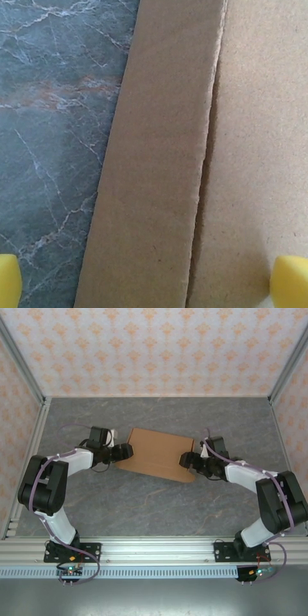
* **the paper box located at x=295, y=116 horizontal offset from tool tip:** 1.9 inches to the right
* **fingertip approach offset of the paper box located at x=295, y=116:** 1.2 inches
